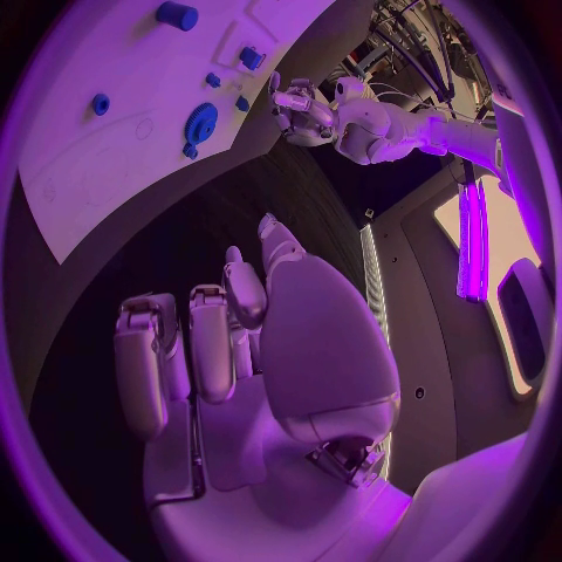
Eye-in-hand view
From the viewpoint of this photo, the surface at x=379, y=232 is two hundred fifteen centimetres away.
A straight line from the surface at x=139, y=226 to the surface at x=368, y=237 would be two hundred seventy-nine centimetres long.
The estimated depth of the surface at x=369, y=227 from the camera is two hundred forty-one centimetres.
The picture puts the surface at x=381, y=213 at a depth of two hundred thirty-seven centimetres.
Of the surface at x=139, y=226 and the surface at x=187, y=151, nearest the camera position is the surface at x=187, y=151.
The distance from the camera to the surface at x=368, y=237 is two hundred thirty-one centimetres.
